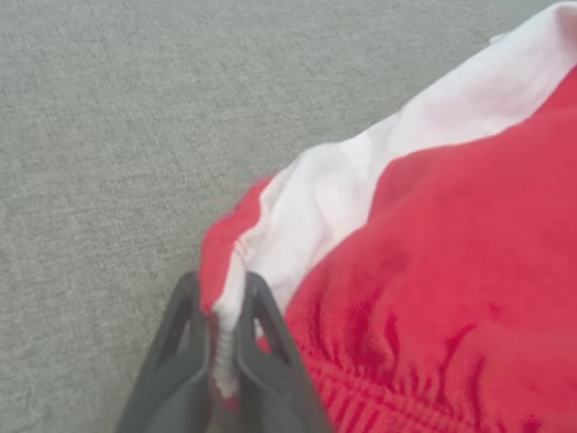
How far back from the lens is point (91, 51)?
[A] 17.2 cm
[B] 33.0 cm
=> [A]
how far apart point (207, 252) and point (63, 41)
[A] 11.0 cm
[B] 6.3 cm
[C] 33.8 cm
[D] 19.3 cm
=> [A]
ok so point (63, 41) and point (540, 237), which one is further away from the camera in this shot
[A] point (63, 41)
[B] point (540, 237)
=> [A]
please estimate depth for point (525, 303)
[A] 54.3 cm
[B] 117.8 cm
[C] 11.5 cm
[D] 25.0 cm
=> [C]
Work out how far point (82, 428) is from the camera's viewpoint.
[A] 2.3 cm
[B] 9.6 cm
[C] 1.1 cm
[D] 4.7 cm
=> [B]
